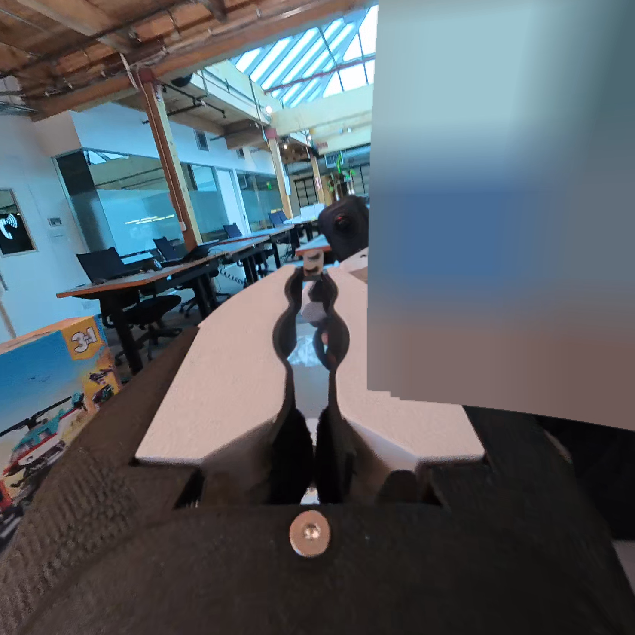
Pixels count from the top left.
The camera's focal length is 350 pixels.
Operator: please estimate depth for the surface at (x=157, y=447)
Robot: 3in
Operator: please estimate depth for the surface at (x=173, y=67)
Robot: 152in
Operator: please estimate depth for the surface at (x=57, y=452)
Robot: 14in
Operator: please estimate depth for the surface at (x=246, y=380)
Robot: 3in
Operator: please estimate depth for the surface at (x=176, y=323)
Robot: 153in
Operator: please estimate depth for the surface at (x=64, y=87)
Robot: 159in
